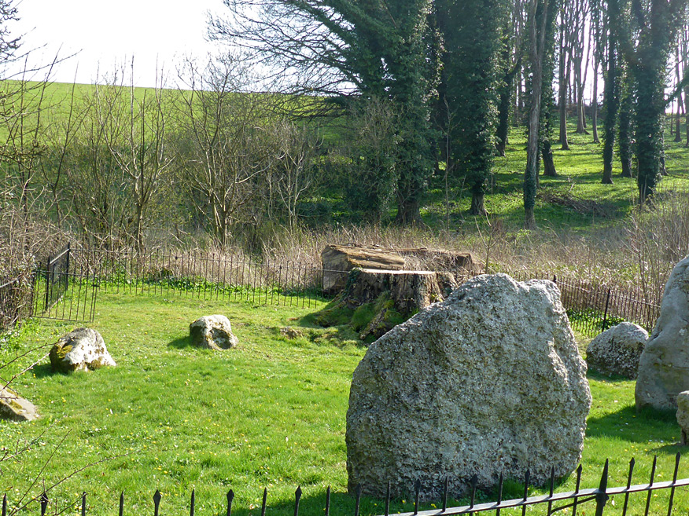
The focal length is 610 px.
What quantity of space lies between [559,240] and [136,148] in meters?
15.0

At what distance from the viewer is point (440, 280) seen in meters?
12.8

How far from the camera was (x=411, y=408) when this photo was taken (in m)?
5.11

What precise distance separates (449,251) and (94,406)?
1181cm

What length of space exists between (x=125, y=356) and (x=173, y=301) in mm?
5016

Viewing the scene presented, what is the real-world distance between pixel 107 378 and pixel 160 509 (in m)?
4.62

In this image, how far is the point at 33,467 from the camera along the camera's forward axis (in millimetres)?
5932

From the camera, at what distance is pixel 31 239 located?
1421 cm

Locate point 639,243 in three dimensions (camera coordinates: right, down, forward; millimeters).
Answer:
(7887, -398, 16225)

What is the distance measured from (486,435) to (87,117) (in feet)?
63.3

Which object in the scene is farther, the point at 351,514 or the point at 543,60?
the point at 543,60

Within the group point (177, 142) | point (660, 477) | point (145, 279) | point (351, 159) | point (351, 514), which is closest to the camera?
point (351, 514)

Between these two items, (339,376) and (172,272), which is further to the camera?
(172,272)

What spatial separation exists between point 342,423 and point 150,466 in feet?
8.07

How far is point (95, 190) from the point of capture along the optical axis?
20.0 metres

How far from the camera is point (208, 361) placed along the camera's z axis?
1029 cm

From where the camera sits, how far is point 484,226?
2857 cm

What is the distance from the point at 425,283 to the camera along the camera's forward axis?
12.3m

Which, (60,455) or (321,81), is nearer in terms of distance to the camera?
(60,455)

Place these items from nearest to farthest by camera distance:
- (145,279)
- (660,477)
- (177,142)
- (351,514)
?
(351,514) < (660,477) < (145,279) < (177,142)

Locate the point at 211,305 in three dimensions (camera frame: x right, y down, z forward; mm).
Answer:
(-3276, 1164, 15025)

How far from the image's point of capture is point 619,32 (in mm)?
31777

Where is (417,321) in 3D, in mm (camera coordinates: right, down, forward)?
(638, 559, 5316)
